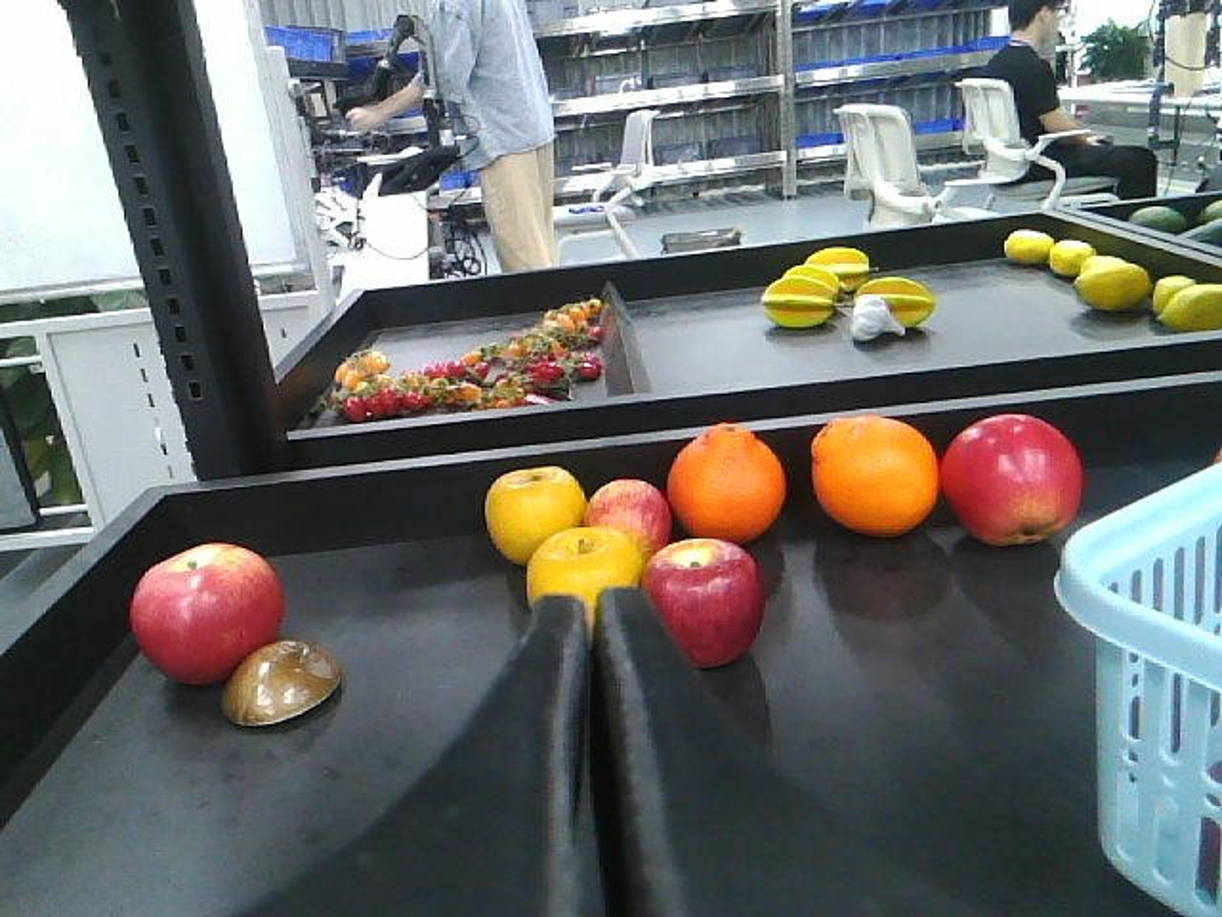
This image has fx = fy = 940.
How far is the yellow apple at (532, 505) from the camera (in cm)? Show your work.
True span: about 8.0 cm
Edges: (491, 536), (573, 476)
Span in pixels = sqrt((573 - 491)^2 + (536 - 476)^2) = 102 px
Depth = focal length * true span / span in pixels = 940 * 8.0 / 102 = 73.7 cm
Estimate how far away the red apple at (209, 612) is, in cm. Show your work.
True span: about 8.4 cm
Edges: (180, 555), (236, 666)
Span in pixels = sqrt((236 - 180)^2 + (666 - 555)^2) = 124 px
Depth = focal length * true span / span in pixels = 940 * 8.4 / 124 = 63.7 cm
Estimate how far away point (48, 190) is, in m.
1.604
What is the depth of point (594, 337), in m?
1.367
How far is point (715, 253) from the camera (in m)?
1.570
